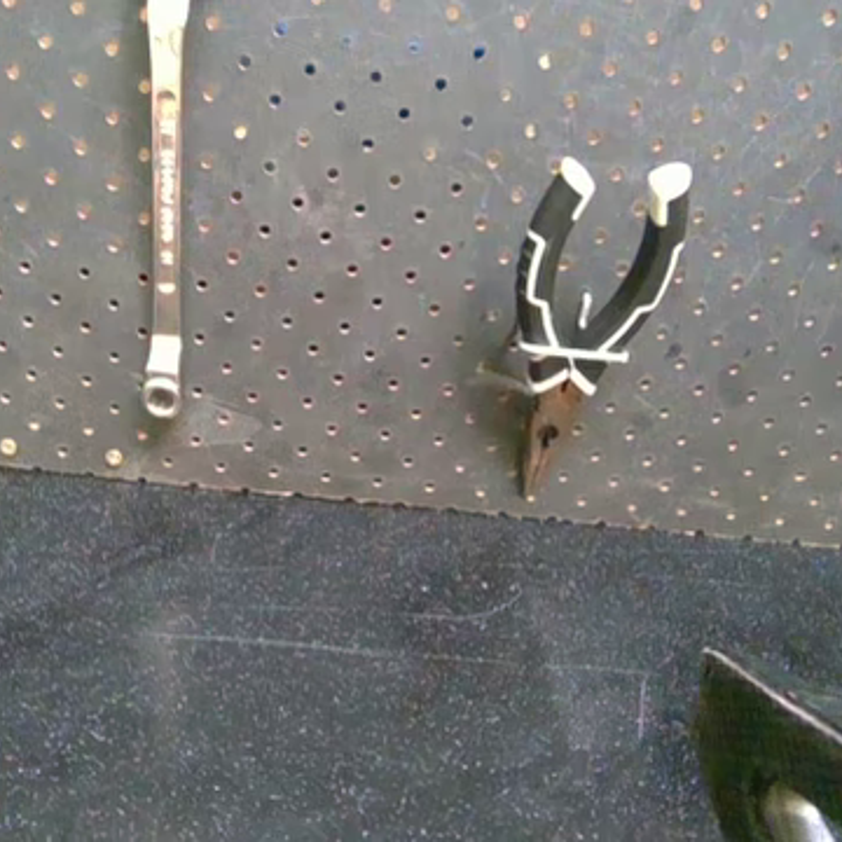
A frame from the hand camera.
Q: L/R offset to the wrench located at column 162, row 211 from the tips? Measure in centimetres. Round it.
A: Left by 8 centimetres
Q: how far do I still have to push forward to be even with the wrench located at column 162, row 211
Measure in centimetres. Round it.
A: ~24 centimetres
